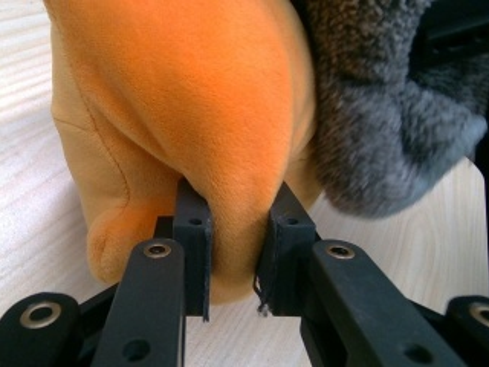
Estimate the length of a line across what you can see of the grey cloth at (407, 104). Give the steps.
True size ≈ 5.5 cm
Endpoints: (318, 110), (486, 99)
Size in the image = √((486 - 318)² + (110 - 99)²) = 168 px
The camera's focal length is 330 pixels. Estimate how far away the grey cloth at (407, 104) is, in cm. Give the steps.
Distance = focal length · true size / size in the image = 330 · 5.5 / 168 = 10.8 cm
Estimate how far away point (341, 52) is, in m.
0.096
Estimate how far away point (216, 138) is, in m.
0.077
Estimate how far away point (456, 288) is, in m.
0.229
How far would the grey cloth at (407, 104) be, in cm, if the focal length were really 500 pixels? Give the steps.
Distance = focal length · true size / size in the image = 500 · 5.5 / 168 = 16.4 cm
